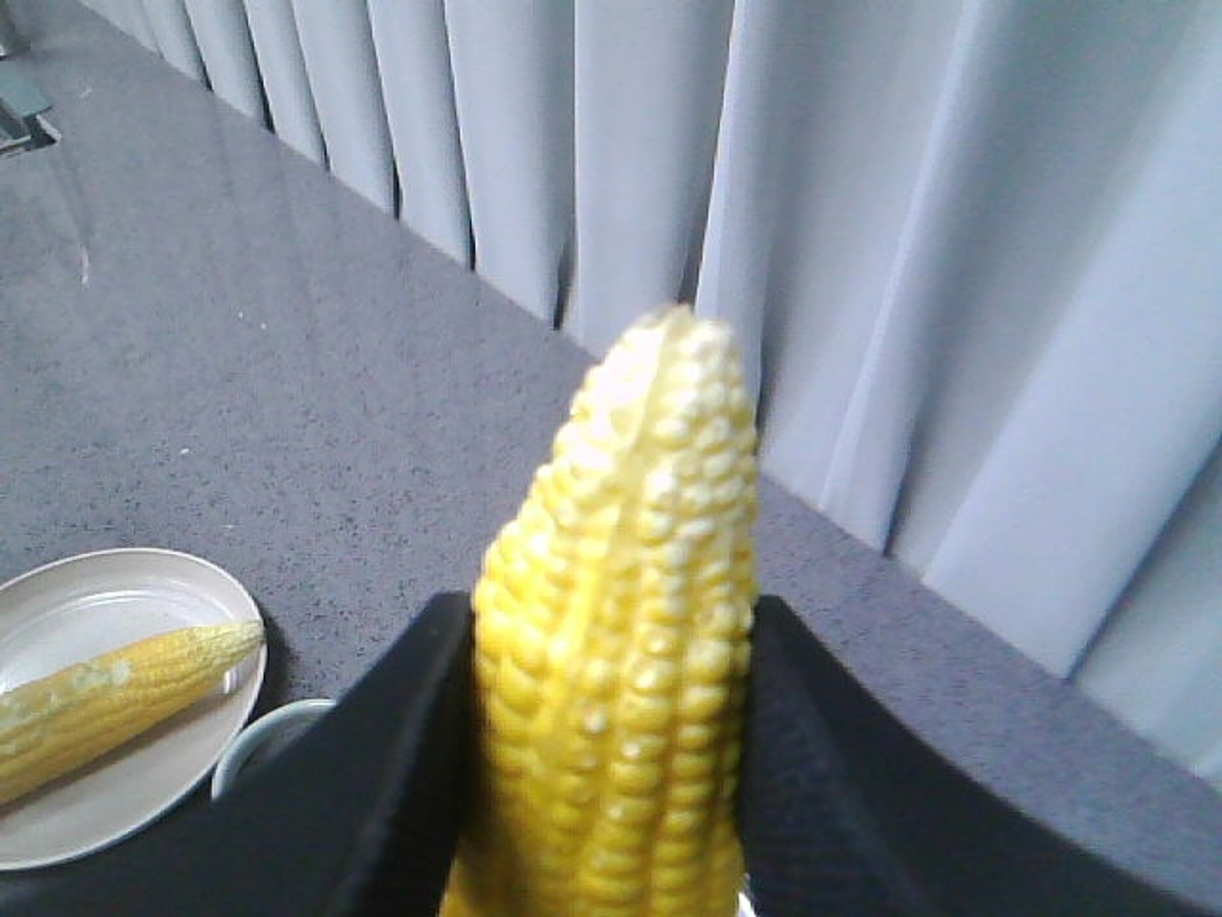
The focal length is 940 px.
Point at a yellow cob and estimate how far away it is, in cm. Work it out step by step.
Position in the image: (617, 587)
Endpoints: (477, 608), (749, 621)
Span in the image = sqrt((749 - 477)^2 + (621 - 608)^2) = 272 px
Actual span: about 3.2 cm
Depth = focal length * actual span / span in the image = 940 * 3.2 / 272 = 11.1 cm
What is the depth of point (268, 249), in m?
0.899
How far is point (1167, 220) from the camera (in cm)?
40.8
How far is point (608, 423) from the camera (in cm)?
10.4
